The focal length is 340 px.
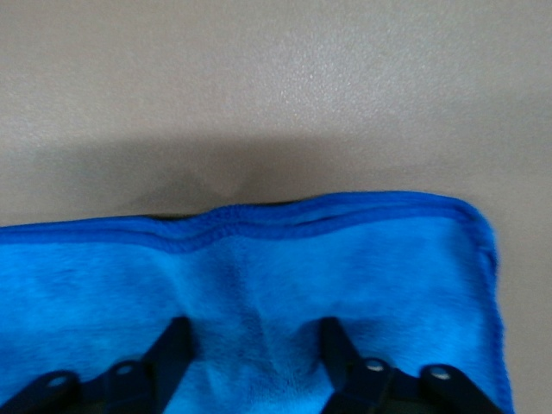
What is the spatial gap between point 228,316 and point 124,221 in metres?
0.06

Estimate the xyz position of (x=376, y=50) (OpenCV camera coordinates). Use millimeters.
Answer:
(36, -59, 123)

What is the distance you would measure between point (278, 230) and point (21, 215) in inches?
4.36

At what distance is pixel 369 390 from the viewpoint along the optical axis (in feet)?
0.32

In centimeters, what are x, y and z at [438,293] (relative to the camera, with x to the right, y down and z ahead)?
(7.0, 3.7, 14.4)

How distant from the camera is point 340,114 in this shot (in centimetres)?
12.9

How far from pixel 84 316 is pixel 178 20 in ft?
0.43

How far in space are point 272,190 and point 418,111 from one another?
65mm

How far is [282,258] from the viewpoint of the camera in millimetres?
140

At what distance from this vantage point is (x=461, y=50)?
0.12 m

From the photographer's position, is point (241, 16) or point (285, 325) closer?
point (241, 16)

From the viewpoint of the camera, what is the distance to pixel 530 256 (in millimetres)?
141

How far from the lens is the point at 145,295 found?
14.6 cm

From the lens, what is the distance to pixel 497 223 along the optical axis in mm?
138

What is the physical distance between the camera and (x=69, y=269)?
0.481 ft
